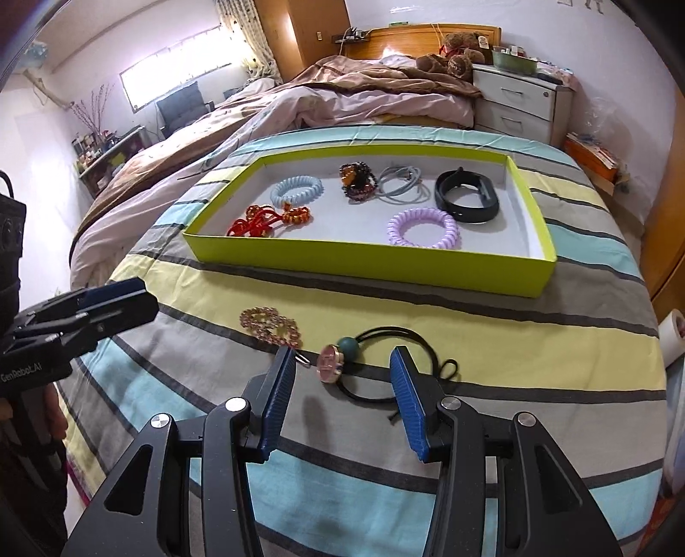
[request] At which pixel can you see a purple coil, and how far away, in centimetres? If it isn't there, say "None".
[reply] (x=424, y=227), 19.0 cm
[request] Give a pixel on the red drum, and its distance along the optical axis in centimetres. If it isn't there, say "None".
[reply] None
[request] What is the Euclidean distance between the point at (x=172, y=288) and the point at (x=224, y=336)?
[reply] roughly 9.2 cm
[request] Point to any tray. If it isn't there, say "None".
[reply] (x=372, y=261)
